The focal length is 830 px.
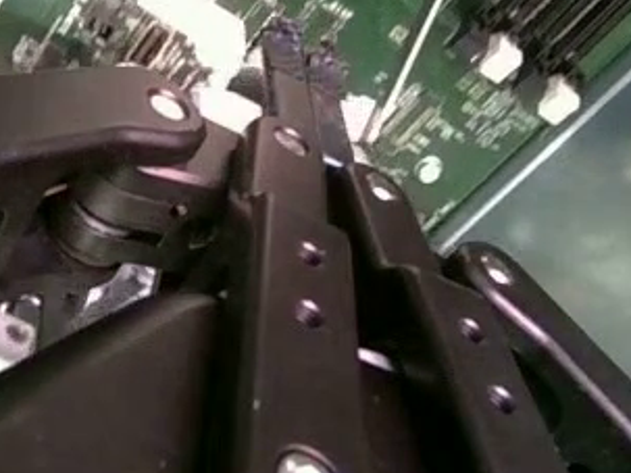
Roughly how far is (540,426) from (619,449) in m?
0.022

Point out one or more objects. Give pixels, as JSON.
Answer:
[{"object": "thin lever", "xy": [430, 26]}]

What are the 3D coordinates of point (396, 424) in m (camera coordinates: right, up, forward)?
(0.008, -0.019, 0.088)

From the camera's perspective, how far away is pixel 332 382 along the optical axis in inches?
3.04

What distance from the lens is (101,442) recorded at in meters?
0.066

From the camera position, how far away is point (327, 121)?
0.144 m

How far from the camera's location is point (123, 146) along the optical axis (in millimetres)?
101

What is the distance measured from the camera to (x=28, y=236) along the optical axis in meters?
0.106

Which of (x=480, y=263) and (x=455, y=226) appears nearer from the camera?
(x=480, y=263)

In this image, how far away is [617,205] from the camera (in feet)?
0.760

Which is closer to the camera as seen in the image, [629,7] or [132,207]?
[132,207]

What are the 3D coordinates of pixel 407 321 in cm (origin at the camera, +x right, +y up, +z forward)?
(1.0, -1.0, 10.0)

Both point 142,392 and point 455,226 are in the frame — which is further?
point 455,226

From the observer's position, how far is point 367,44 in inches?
8.57

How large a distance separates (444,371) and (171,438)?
0.032 m

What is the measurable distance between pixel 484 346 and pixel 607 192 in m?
0.145

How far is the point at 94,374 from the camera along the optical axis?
7.1cm
